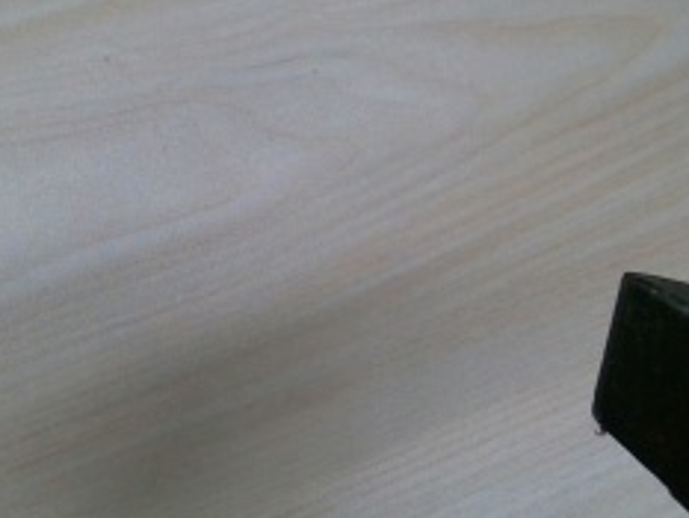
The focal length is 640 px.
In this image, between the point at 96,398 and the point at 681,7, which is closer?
the point at 96,398

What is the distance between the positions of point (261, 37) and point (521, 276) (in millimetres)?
90

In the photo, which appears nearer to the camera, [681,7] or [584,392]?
[584,392]

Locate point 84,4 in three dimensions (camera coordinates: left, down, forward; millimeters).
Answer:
(66, -65, 159)

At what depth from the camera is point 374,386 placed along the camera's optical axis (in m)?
0.153

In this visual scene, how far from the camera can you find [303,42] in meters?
0.171

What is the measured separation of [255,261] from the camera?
153 mm

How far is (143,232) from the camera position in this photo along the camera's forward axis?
14.8cm

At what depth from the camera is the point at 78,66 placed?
0.154 m

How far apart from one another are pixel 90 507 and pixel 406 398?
76mm

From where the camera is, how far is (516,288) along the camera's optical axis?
16.9cm

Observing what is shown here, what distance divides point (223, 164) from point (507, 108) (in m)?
0.078

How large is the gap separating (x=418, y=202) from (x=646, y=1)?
9.5cm

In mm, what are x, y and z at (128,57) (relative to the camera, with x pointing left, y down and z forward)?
(54, -51, 158)

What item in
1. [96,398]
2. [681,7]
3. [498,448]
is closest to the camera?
[96,398]

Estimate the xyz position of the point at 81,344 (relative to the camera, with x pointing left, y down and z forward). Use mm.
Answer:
(60, 19, 138)

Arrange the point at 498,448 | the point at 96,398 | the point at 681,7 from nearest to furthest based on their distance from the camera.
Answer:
the point at 96,398, the point at 498,448, the point at 681,7

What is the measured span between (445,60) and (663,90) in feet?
0.206

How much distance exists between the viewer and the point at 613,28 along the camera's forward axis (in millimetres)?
197

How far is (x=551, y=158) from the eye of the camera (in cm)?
18.1

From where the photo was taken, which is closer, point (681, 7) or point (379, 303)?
point (379, 303)

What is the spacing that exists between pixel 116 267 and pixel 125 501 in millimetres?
53

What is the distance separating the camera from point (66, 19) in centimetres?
15.7
